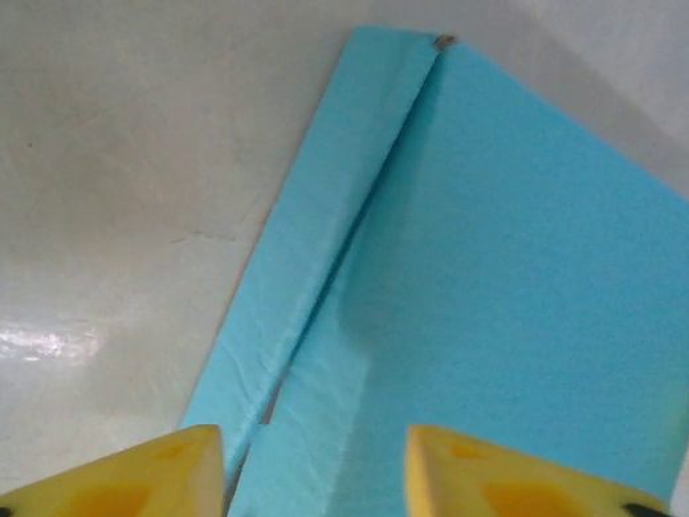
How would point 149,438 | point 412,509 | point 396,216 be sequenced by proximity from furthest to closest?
point 149,438, point 396,216, point 412,509

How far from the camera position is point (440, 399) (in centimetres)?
12.7

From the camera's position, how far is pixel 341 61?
4.55 inches

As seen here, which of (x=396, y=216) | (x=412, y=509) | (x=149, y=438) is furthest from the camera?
(x=149, y=438)

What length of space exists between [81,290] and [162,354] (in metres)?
0.03

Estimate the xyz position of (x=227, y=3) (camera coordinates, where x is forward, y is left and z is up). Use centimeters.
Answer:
(9.9, 2.3, 4.9)

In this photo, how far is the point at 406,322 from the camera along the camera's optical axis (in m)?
0.12

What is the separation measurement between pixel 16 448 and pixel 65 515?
7.0cm

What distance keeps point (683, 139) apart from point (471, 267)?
0.467 ft

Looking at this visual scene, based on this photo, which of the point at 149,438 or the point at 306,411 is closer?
the point at 306,411

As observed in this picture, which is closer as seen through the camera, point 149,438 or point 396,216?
point 396,216

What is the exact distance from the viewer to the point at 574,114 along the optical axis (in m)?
0.17

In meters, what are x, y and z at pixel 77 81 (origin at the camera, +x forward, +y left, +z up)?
(0.091, 0.049, 0.032)

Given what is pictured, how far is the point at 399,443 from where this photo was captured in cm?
12.2

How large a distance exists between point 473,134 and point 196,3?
0.06 meters

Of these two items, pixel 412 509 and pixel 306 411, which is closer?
pixel 412 509

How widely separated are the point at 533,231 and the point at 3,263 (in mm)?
120

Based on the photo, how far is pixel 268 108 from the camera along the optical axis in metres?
0.11

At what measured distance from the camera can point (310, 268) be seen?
0.11 meters

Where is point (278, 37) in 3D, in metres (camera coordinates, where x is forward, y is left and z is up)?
(0.107, 0.014, 0.046)

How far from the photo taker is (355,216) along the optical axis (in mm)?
111

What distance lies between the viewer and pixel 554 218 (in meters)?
0.14

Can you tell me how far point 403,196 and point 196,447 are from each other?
0.06m
